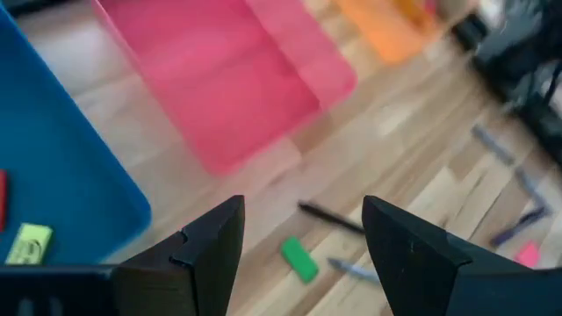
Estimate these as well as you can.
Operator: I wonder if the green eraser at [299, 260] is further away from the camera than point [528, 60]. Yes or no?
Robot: no
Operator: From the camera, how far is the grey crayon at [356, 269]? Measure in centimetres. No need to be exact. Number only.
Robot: 31
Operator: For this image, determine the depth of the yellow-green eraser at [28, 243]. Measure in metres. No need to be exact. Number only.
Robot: 0.23
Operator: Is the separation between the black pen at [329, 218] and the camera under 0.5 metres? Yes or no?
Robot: yes
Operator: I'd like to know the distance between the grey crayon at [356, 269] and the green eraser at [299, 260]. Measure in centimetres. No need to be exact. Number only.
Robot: 7
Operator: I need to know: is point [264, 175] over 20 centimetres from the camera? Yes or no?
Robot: yes
